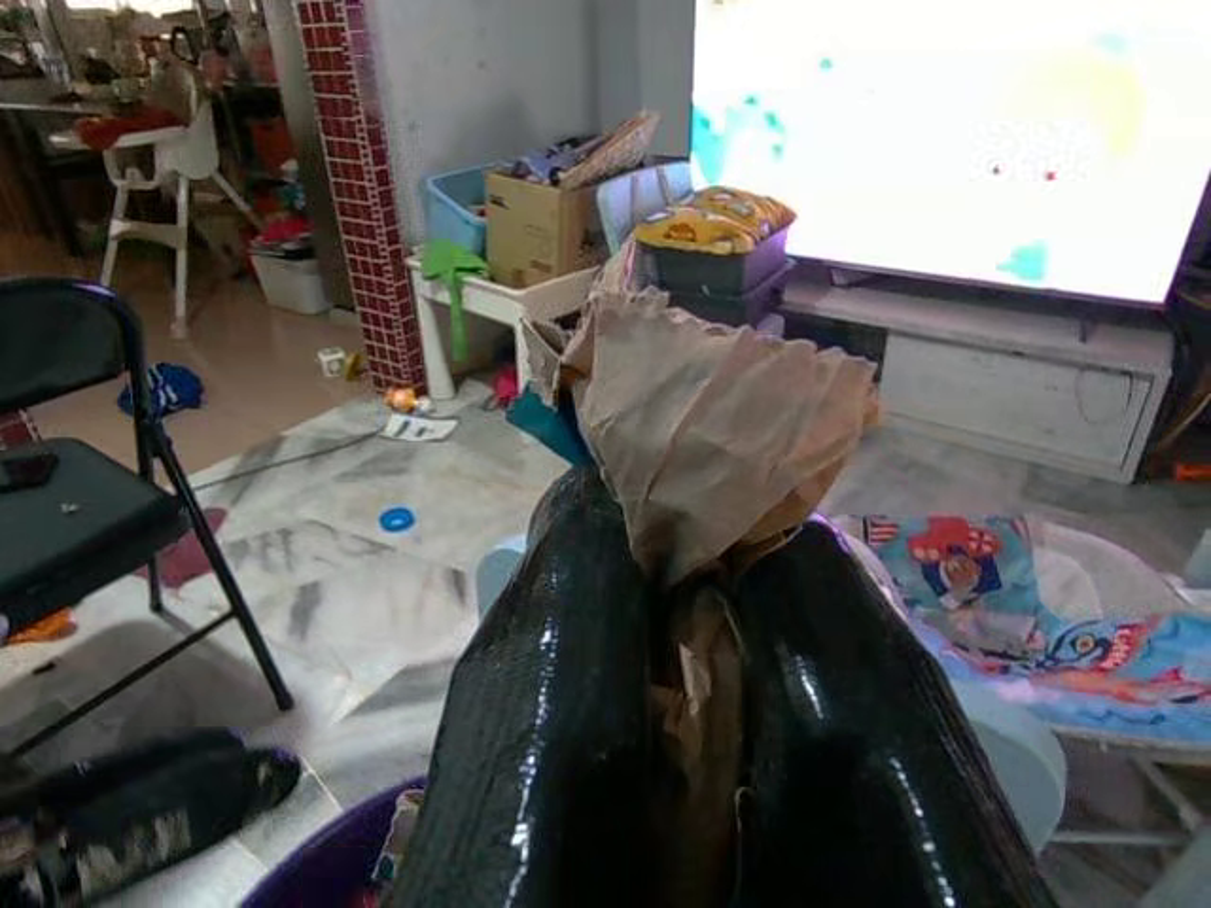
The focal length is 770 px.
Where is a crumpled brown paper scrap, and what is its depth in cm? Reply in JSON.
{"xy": [714, 426], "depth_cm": 6.8}
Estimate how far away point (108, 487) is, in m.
1.08
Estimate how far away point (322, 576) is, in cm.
149.1
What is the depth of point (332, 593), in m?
1.45
